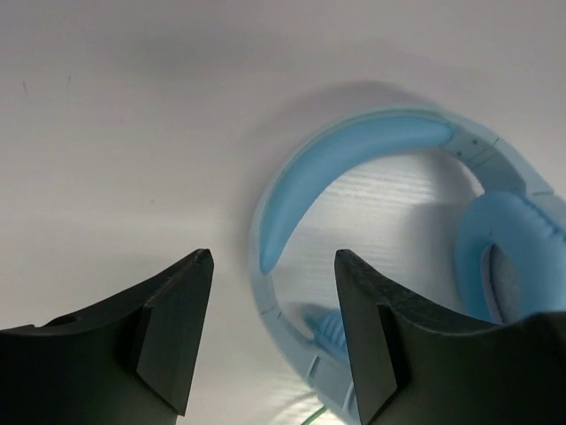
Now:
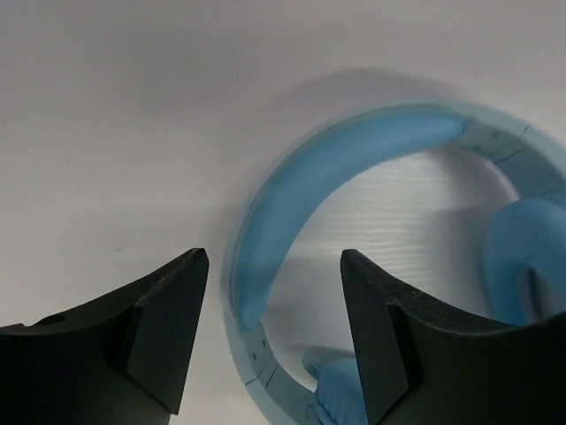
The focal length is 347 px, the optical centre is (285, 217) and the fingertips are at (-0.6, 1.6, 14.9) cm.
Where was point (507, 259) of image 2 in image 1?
[473, 241]
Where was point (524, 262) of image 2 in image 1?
[487, 242]
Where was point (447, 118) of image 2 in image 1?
[439, 124]
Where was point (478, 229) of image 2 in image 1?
[451, 222]
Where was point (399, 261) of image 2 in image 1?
[384, 241]
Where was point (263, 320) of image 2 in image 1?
[273, 276]
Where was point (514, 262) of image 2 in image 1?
[479, 243]
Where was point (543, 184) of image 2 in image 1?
[506, 184]
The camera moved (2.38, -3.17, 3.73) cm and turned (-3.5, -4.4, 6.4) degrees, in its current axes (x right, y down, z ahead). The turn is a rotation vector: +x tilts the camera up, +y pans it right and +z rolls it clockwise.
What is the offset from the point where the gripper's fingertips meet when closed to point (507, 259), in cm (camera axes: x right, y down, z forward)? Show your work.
Same point in image 1: (473, 241)
Lens distortion: small
Without the rotation = (473, 241) rotated by (3.5, 4.4, -6.4) degrees = (509, 197)
Disparity in y = 197 - 259 = -62 px
Pixels from centre = 197 - 217 = -20 px
Depth = (focal length × move down - pixels from centre × move ahead) / disparity = (347 × (-3.17) - (-20) × 3.73) / (-62) = (-1099.99 - (-74.6)) / (-62) = -1025.39 / (-62) = 16.5 cm
Right of the camera = (x - centre x) × depth / focal length = (507 - 285) × 16.5 / 347 = 10.6 cm
Down from the camera = (y - centre y) × depth / focal length = (259 - 217) × 16.5 / 347 = 2.0 cm
From the fingertips = (right, down, depth) - fingertips = (10.6, 2.0, 16.5) - (-0.6, 1.6, 14.9) = (11.2, 0.4, 1.6) cm
Between the fingers? no
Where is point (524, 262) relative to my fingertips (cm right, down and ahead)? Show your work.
Same point in image 1: (487, 242)
Lens distortion: small
Without the rotation = (487, 242) rotated by (3.5, 4.4, -6.4) degrees = (525, 196)
Disparity in y = 196 - 262 = -66 px
Pixels from centre = 196 - 217 = -21 px
Depth = (focal length × move down - pixels from centre × move ahead) / disparity = (347 × (-3.17) - (-21) × 3.73) / (-66) = (-1099.99 - (-78.33)) / (-66) = -1021.66 / (-66) = 15.5 cm
Right of the camera = (x - centre x) × depth / focal length = (524 - 285) × 15.5 / 347 = 10.7 cm
Down from the camera = (y - centre y) × depth / focal length = (262 - 217) × 15.5 / 347 = 2.0 cm
From the fingertips = (right, down, depth) - fingertips = (10.7, 2.0, 15.5) - (-0.6, 1.6, 14.9) = (11.3, 0.4, 0.6) cm
Between the fingers? no
